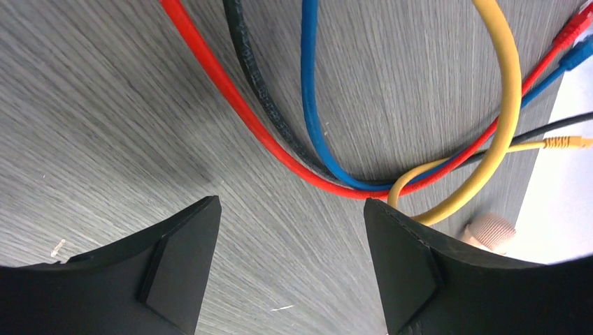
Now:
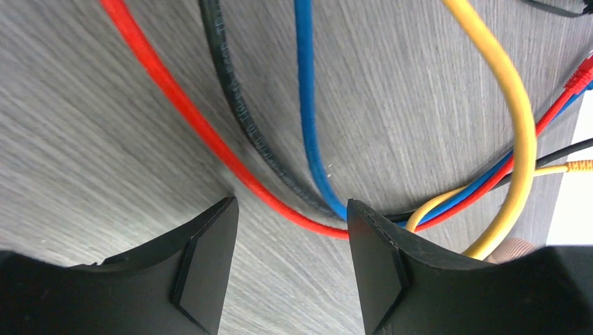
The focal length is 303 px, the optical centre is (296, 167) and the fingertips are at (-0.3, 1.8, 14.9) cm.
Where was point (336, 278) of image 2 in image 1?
[324, 240]
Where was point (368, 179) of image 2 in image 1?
[362, 140]
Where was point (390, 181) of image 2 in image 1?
[382, 146]
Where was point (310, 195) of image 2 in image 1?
[306, 152]
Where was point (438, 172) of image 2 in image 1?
[427, 141]
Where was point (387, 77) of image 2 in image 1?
[387, 37]
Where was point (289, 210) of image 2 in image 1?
[290, 162]
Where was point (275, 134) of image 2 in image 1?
[278, 84]
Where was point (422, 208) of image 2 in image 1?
[405, 175]
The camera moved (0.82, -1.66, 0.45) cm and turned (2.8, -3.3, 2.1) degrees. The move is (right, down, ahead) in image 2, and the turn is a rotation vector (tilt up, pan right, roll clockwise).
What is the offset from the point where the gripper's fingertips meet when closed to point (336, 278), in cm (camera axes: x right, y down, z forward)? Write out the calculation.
Same point in image 1: (324, 240)
Lens distortion: small
With the camera's turn undone = (324, 240) rotated by (-2.8, 3.3, -2.1) degrees = (345, 255)
Parallax in y = 255 − 278 = -23 px
Pixels from centre = 255 − 167 = 88 px
Depth = (focal length × move down − pixels from centre × move ahead) / parallax = (303 × (-1.66) − 88 × 0.45) / (-23) = (-502.98 − 39.6) / (-23) = -542.58 / (-23) = 23.6 cm
Right of the camera = (x − centre x) × depth / focal length = (336 − 296) × 23.6 / 303 = 3.1 cm
Down from the camera = (y − centre y) × depth / focal length = (278 − 167) × 23.6 / 303 = 8.6 cm
Offset = (right, down, depth) − fingertips = (3.1, 8.6, 23.6) − (-0.3, 1.8, 14.9) = (3.4, 6.8, 8.7) cm
Between the fingers? no
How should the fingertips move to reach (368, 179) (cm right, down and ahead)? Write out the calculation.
Same point in image 1: (362, 140)
Lens distortion: small
With the camera's turn undone = (362, 140) rotated by (-2.8, 3.3, -2.1) degrees = (379, 152)
Parallax in y = 152 − 179 = -27 px
Pixels from centre = 152 − 167 = -15 px
Depth = (focal length × move down − pixels from centre × move ahead) / parallax = (303 × (-1.66) − (-15) × 0.45) / (-27) = (-502.98 − (-6.75)) / (-27) = -496.23 / (-27) = 18.4 cm
Right of the camera = (x − centre x) × depth / focal length = (368 − 296) × 18.4 / 303 = 4.4 cm
Down from the camera = (y − centre y) × depth / focal length = (179 − 167) × 18.4 / 303 = 0.7 cm
Offset = (right, down, depth) − fingertips = (4.4, 0.7, 18.4) − (-0.3, 1.8, 14.9) = (4.7, -1.1, 3.5) cm
Between the fingers? no
